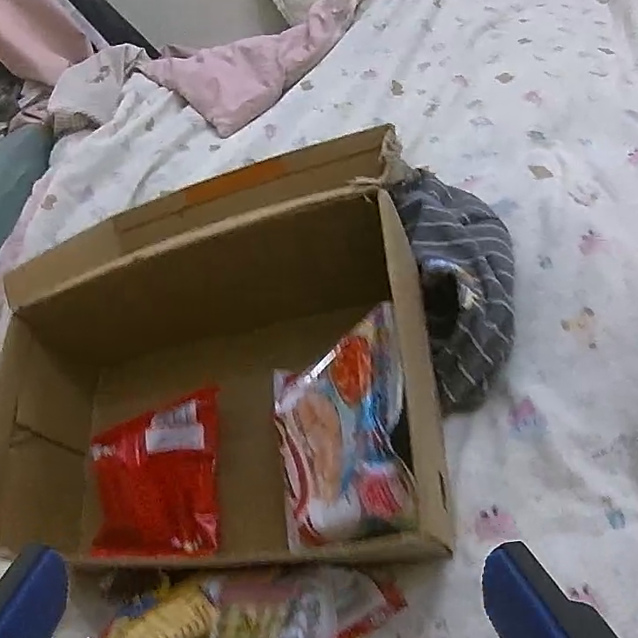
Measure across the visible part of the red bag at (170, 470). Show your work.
Real size ≈ 8.1 cm
Edges: (94, 472), (215, 470)
Apparent size = sqrt((215 - 94)^2 + (472 - 470)^2) = 121 px
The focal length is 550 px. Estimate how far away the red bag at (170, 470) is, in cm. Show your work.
Distance = focal length * real size / apparent size = 550 * 8.1 / 121 = 36.8 cm
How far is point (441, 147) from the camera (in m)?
0.482
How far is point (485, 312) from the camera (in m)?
0.297
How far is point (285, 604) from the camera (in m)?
0.209
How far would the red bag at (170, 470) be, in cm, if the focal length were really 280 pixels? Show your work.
Distance = focal length * real size / apparent size = 280 * 8.1 / 121 = 18.7 cm
